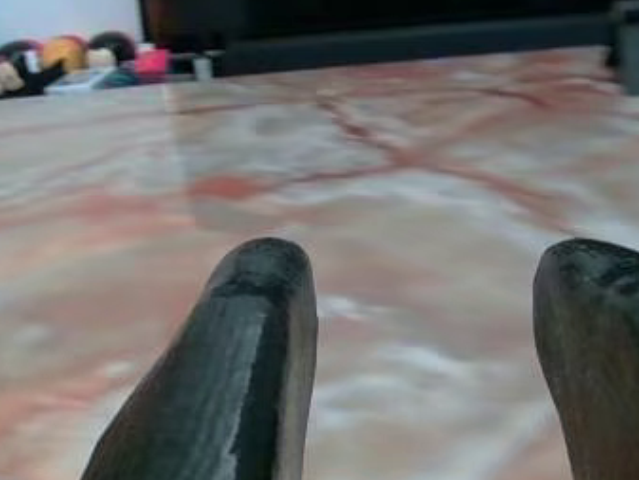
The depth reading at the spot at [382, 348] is 28.8cm.
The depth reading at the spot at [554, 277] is 9.5cm.
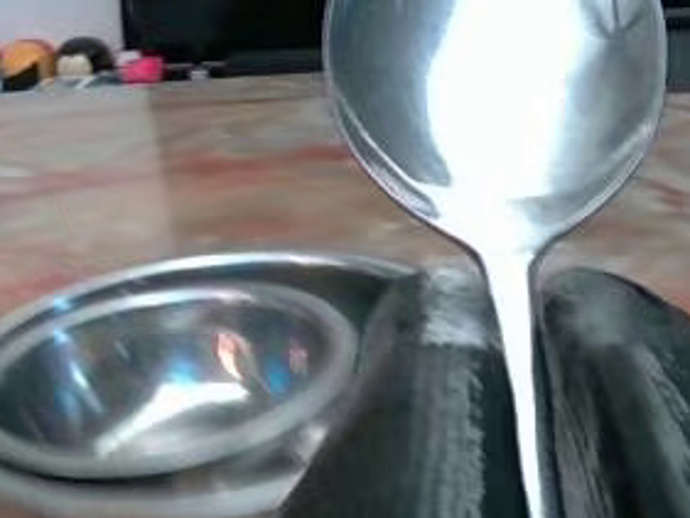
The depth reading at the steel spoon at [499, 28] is 11.9cm.
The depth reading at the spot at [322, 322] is 30.3cm.
